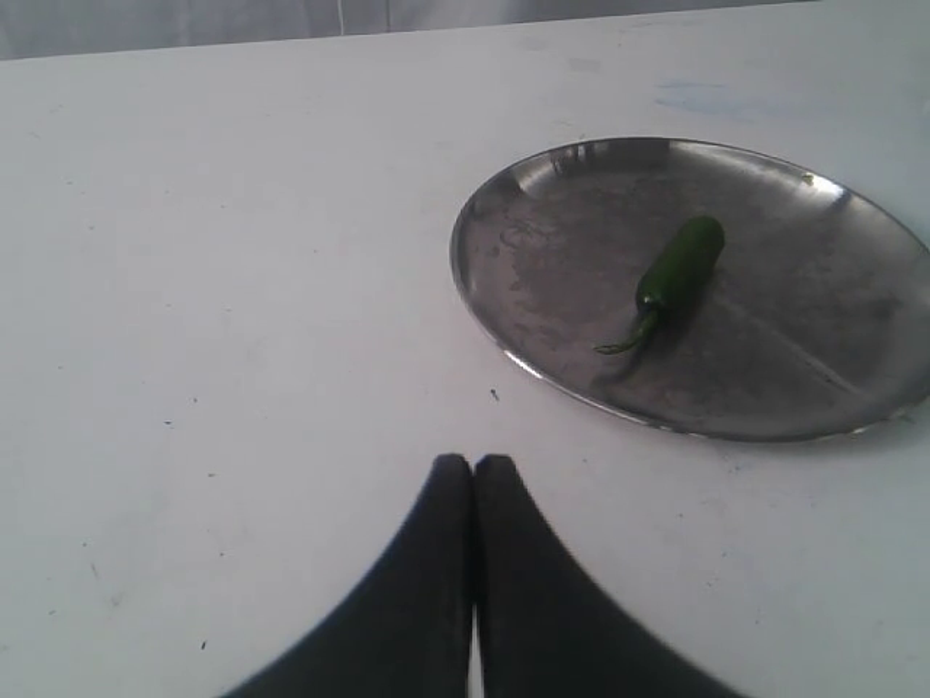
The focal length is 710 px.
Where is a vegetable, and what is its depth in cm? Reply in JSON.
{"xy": [679, 272], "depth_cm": 35.2}
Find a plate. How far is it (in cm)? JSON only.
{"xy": [802, 345], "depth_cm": 33.5}
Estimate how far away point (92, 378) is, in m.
0.311
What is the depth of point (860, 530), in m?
0.259
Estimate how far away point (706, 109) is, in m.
0.542
